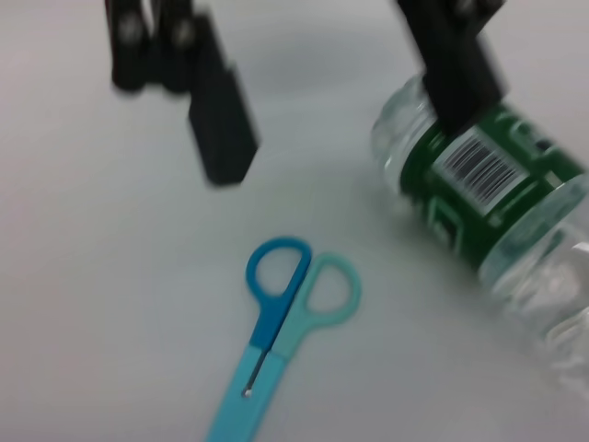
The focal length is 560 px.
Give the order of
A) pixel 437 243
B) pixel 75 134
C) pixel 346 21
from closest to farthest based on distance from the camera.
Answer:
pixel 437 243, pixel 75 134, pixel 346 21

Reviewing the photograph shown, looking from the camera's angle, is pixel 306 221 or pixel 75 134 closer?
pixel 306 221

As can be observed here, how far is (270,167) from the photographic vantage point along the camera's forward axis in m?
0.294

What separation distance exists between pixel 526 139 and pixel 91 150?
0.722ft

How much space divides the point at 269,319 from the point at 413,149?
0.095 m

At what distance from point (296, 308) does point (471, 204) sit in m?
0.085

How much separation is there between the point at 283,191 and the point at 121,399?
12.3cm

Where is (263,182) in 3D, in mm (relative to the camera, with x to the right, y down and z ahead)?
(-19, -20, 288)

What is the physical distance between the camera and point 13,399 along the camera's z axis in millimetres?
233

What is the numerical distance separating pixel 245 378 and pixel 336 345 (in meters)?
0.041

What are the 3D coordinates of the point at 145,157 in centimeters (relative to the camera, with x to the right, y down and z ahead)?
(-8.3, -3.5, 30.2)

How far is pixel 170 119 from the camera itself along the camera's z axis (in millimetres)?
317

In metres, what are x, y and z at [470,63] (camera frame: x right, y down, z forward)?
(0.047, -0.043, 0.154)

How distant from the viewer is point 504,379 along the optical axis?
22.7 cm

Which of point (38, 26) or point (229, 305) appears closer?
point (229, 305)

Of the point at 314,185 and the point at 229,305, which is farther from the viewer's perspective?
the point at 314,185

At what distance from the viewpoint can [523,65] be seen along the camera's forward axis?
0.326m

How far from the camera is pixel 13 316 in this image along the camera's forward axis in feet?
0.831

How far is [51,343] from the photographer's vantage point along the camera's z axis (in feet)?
0.805

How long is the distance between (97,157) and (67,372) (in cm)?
11.9

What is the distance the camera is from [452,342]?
236mm

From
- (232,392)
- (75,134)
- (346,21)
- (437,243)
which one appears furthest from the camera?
(346,21)

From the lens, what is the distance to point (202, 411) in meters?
0.226
